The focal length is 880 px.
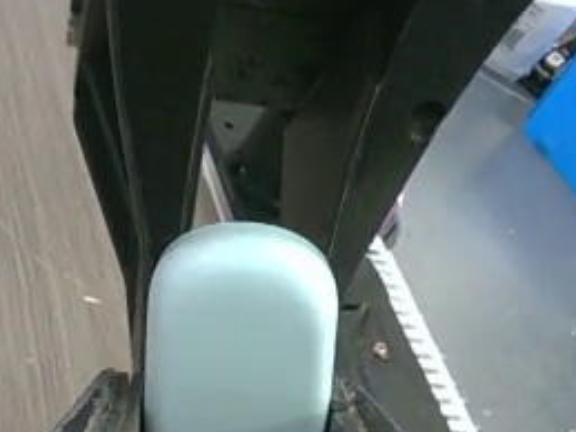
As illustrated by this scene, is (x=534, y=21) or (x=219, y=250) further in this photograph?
(x=534, y=21)

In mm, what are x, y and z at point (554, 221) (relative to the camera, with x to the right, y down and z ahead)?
(225, 6, 749)

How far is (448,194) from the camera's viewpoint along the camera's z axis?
2.283ft

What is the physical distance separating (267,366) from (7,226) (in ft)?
1.165

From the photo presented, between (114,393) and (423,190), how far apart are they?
573mm

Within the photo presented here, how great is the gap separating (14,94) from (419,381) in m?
0.299

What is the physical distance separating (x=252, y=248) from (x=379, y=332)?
1.351 ft

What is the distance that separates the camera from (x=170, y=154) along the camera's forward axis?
17.6 centimetres

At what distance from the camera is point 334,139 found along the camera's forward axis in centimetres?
19.6

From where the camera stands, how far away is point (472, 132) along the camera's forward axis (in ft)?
2.606

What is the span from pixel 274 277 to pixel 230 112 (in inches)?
19.07

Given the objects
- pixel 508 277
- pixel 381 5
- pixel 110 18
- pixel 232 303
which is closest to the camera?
pixel 232 303

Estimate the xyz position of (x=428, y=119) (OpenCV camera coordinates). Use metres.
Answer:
(0.028, -0.019, 0.182)

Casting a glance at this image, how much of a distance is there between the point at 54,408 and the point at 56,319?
0.170 feet

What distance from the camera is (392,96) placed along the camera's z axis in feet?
0.578

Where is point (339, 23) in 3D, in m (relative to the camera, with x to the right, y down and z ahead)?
(0.011, -0.042, 0.196)

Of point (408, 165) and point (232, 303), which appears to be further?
point (408, 165)

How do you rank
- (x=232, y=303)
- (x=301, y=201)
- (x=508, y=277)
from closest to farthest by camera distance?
(x=232, y=303) < (x=301, y=201) < (x=508, y=277)

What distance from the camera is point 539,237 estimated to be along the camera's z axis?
71.8 cm

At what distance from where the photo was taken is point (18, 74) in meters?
0.544

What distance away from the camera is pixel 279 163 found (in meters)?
0.541

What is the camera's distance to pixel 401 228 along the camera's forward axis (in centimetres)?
63.0
